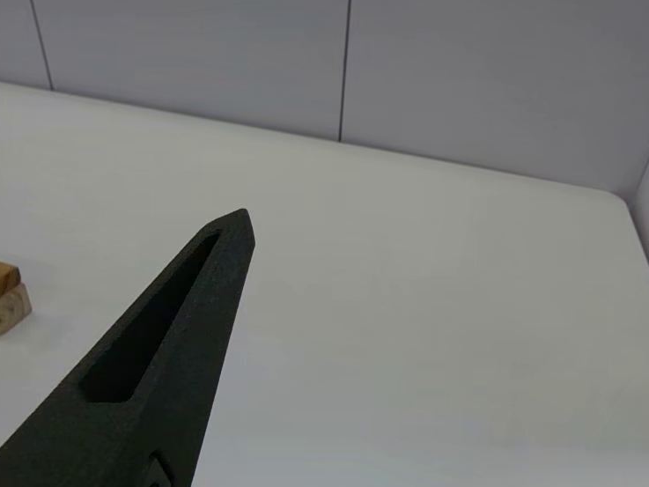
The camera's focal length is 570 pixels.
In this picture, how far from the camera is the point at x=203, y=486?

0.345m

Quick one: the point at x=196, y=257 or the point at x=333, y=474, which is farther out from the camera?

the point at x=333, y=474

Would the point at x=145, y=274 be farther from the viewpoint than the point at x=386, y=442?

yes

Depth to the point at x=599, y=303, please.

0.489m

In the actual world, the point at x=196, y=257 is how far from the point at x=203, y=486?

0.276m

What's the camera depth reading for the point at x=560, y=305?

0.488m

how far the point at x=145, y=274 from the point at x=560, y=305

0.363m

